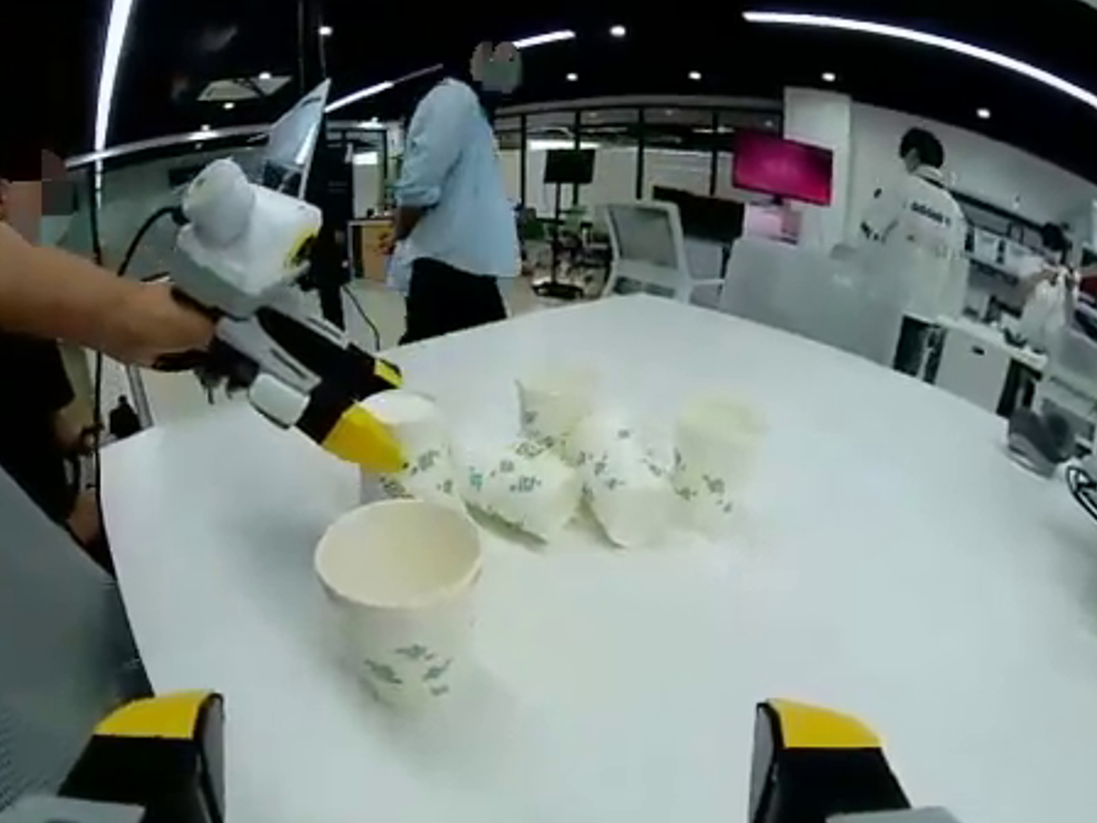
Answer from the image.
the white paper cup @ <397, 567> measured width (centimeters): 5.8
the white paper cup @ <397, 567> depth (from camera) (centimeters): 24.1
